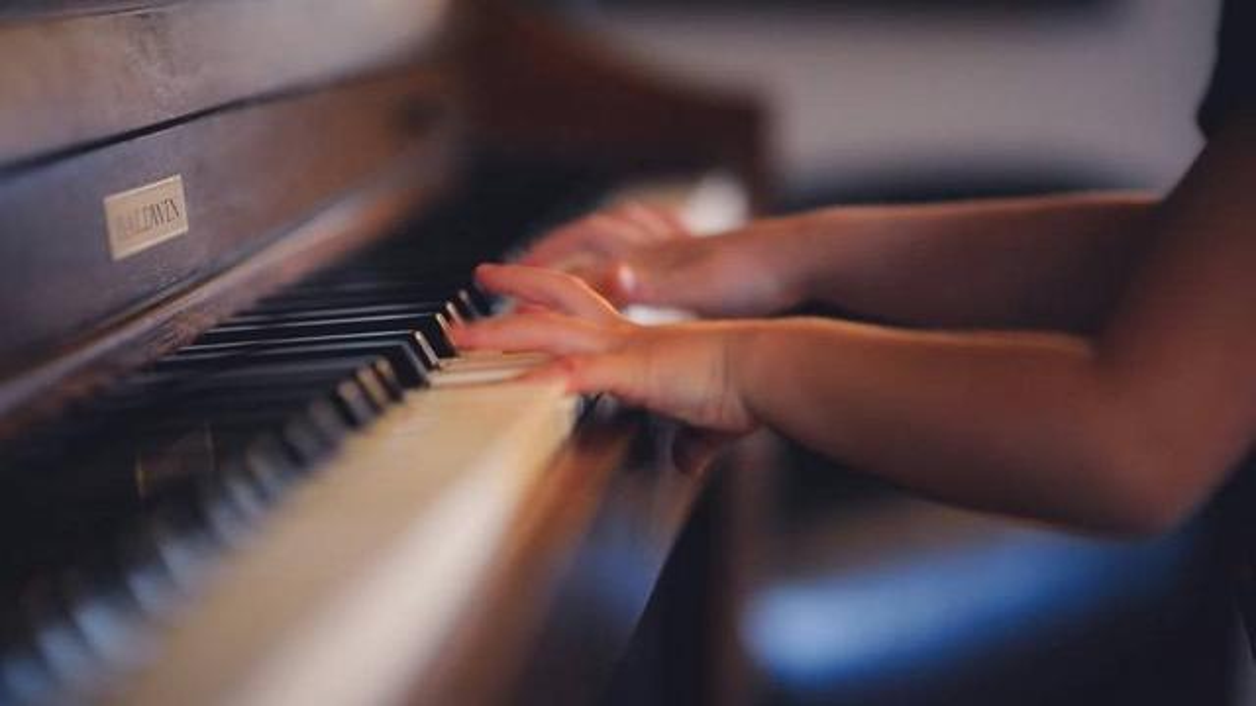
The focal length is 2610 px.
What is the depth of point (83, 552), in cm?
68.0
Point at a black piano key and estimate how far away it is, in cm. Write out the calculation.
Position in the image: (305, 352)
Edges: (154, 365), (422, 359)
Size in pixels = sqrt((422 - 154)**2 + (365 - 359)**2) = 268 px
True size ~ 8.9 cm
Distance = focal length * true size / size in pixels = 2610 * 8.9 / 268 = 86.7 cm
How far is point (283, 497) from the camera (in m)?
0.724
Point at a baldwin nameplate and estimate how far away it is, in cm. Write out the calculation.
Position in the image: (146, 216)
Edges: (110, 238), (181, 195)
Size in pixels = sqrt((181 - 110)**2 + (238 - 195)**2) = 83 px
True size ~ 2.8 cm
Distance = focal length * true size / size in pixels = 2610 * 2.8 / 83 = 88.0 cm
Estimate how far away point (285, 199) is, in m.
1.042
